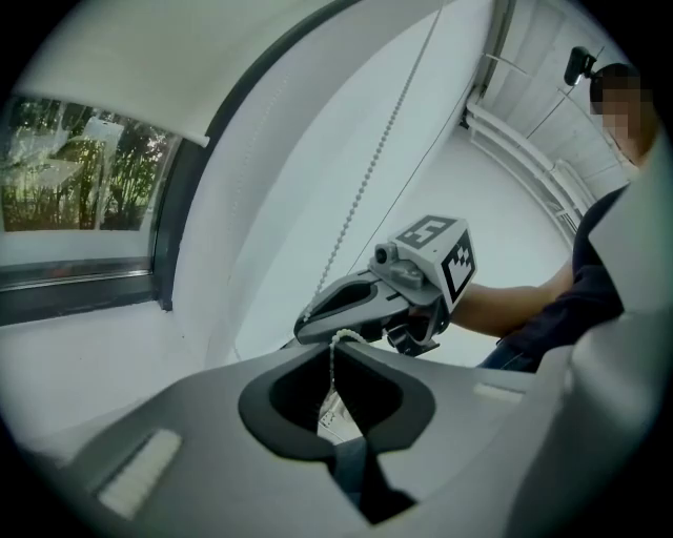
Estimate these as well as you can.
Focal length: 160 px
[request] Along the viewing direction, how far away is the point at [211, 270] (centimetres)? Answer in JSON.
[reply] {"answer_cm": 25.9}
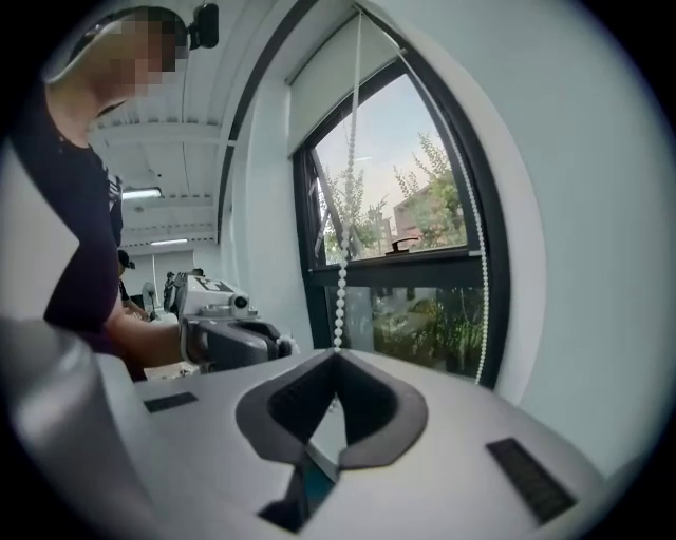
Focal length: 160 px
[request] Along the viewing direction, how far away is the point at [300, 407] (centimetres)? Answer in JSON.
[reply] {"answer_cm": 6.9}
